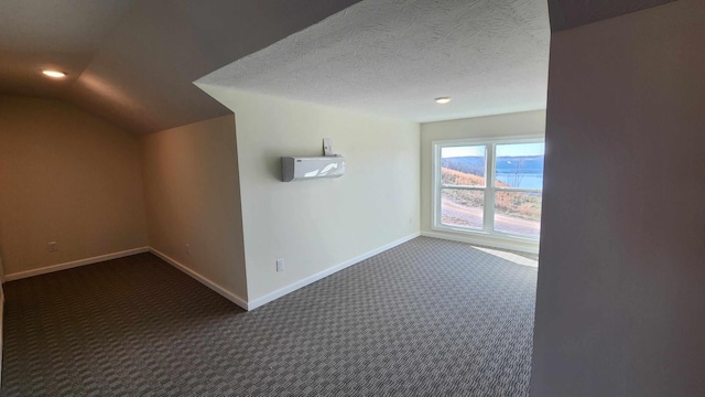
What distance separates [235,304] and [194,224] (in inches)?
46.8

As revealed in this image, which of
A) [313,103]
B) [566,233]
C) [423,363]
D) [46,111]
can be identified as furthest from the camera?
[46,111]

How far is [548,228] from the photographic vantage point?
108cm

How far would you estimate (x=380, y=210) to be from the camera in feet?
14.8

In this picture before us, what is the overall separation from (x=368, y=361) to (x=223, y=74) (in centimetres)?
234

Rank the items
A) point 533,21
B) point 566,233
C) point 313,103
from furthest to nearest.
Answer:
point 313,103
point 533,21
point 566,233

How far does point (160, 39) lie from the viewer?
6.32ft

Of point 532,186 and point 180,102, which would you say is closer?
point 180,102

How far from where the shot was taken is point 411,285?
336 cm

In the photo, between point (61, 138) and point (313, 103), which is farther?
point (61, 138)

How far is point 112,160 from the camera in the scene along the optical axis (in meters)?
4.54

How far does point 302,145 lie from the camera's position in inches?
128

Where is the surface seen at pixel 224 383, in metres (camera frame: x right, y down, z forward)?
(-0.85, 1.23, 1.95)

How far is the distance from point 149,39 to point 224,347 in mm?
2304

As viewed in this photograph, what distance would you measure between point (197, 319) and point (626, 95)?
3272 millimetres

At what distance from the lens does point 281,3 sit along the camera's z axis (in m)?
1.29

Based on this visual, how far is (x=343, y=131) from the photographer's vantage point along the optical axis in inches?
148

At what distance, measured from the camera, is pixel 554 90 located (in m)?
1.04

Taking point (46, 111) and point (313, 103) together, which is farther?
point (46, 111)

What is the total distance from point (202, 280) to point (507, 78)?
152 inches

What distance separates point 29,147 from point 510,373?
5958 millimetres

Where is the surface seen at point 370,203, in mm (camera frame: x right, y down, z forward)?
(267, 73, 4293)

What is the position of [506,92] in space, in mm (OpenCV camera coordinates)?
(1539, -1065, 2932)
